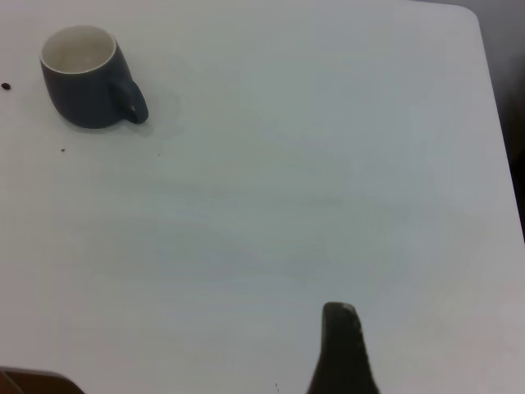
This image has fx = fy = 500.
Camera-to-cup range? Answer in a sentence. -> The depth is 21 inches.
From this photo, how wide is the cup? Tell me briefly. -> Approximately 4 inches.
